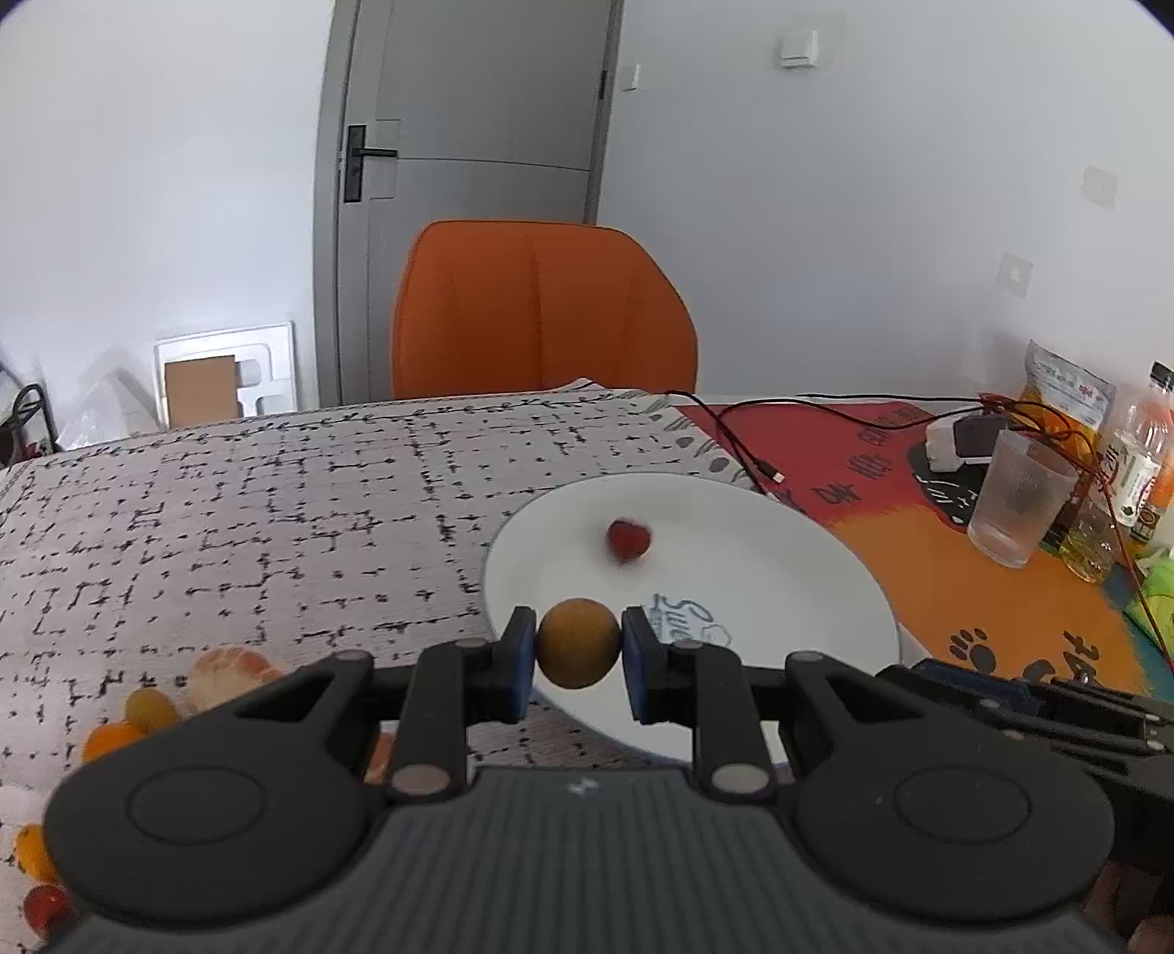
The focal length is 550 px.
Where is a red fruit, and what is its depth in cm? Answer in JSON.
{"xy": [629, 541], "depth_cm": 29.9}
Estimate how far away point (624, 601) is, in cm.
28.4
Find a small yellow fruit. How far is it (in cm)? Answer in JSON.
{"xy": [148, 710], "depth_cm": 15.7}
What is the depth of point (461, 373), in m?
0.686
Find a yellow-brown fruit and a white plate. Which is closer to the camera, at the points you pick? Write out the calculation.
Yellow-brown fruit: at (577, 650), depth ≈ 13.3 cm
White plate: at (739, 571), depth ≈ 30.9 cm
Compare the depths: 13.3 < 30.9
Closer to the camera: yellow-brown fruit
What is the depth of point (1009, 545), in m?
0.366
